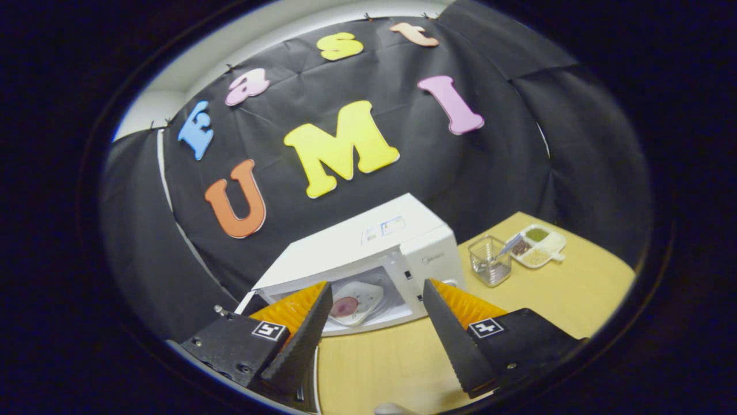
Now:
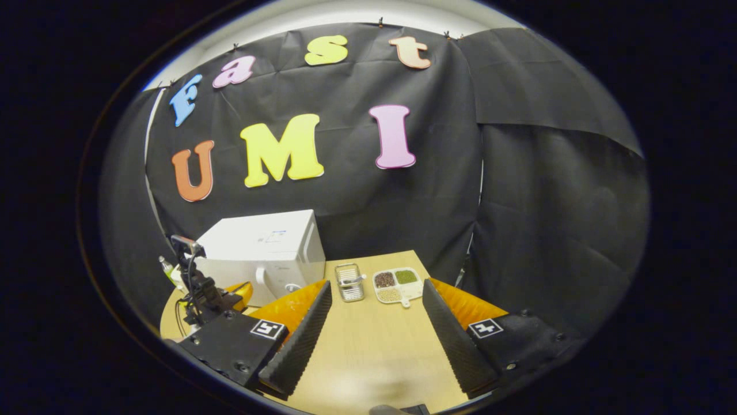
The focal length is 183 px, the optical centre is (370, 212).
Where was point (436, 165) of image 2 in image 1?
[498, 123]
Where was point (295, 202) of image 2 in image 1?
[378, 197]
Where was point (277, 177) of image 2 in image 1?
[347, 175]
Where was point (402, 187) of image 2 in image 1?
[480, 152]
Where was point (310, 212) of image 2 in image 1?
[409, 195]
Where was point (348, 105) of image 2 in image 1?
[393, 86]
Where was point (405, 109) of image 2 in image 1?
[448, 78]
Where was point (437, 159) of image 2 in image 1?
[497, 118]
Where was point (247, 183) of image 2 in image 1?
[311, 194]
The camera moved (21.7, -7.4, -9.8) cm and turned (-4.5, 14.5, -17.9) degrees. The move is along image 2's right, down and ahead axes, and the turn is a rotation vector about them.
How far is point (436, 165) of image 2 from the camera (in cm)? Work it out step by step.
In image 1: (498, 123)
Lens distortion: too large to triangulate
Depth by eye ≈ 75.0 cm
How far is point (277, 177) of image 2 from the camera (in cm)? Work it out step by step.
In image 1: (347, 175)
Lens distortion: too large to triangulate
Depth by eye ≈ 68.1 cm
